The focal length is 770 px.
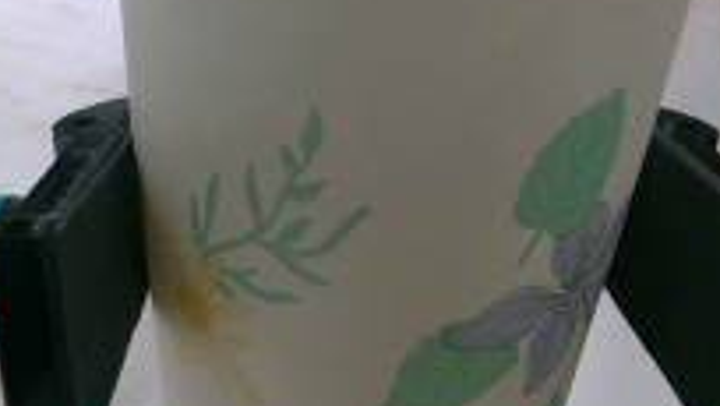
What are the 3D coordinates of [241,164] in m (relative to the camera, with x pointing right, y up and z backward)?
(-0.011, 0.004, -0.070)

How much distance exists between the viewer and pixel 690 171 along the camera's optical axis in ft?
0.28

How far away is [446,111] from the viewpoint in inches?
2.52

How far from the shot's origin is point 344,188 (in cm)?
6.8

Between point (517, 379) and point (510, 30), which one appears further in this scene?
point (517, 379)

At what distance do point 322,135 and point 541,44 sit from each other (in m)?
0.02

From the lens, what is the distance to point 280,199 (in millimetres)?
70

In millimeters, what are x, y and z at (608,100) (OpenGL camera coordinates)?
(22, 9, -70)

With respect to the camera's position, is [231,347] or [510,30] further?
[231,347]

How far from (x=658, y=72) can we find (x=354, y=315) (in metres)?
0.04

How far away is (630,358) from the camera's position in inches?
8.01

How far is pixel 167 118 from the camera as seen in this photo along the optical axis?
7.4 centimetres

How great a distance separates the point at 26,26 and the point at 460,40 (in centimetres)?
22.5

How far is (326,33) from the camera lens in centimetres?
6.1

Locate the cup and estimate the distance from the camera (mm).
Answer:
[407, 217], 69 mm

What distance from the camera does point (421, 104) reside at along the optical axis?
6.4 cm

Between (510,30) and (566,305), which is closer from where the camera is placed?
(510,30)

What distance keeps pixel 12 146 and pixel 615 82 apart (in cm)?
18.7
